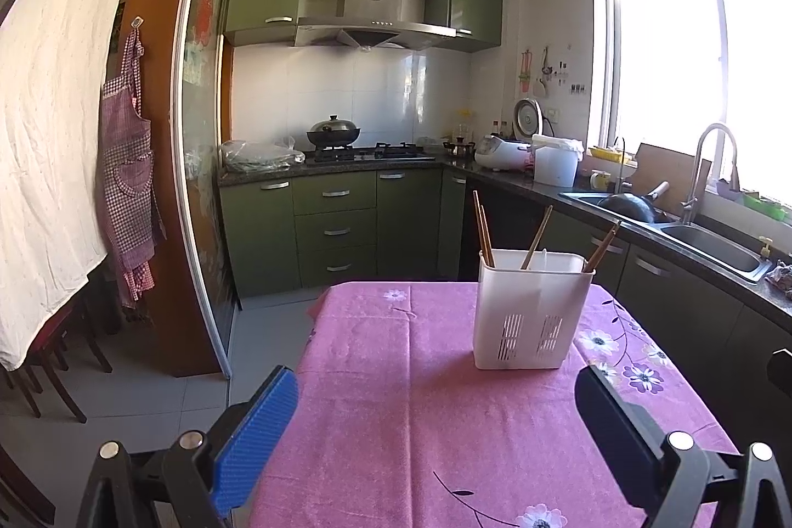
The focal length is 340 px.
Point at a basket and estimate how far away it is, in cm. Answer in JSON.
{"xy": [528, 311], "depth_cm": 40.8}
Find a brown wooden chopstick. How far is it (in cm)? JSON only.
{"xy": [592, 262], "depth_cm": 38.3}
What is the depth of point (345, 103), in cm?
201.2
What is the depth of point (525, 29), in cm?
171.4
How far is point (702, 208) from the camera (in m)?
1.050
